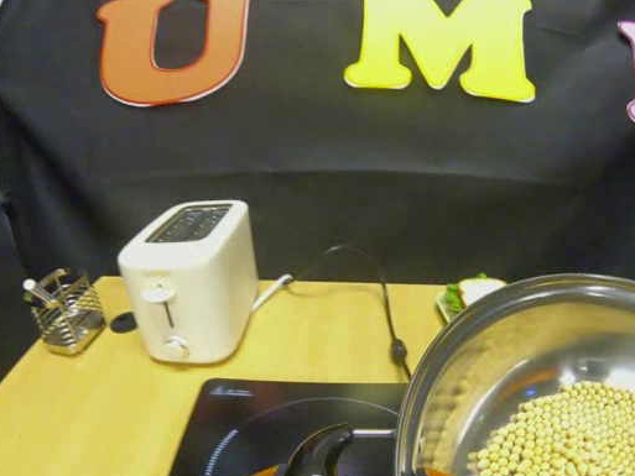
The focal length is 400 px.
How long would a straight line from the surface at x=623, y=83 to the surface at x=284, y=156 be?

67 cm

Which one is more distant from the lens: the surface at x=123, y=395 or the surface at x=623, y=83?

the surface at x=623, y=83

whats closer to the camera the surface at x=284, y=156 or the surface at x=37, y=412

the surface at x=37, y=412

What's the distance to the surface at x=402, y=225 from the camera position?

70 cm

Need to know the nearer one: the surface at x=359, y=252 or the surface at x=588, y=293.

the surface at x=588, y=293

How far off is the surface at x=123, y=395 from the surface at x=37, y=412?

12 cm

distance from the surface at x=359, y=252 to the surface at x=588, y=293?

53 cm

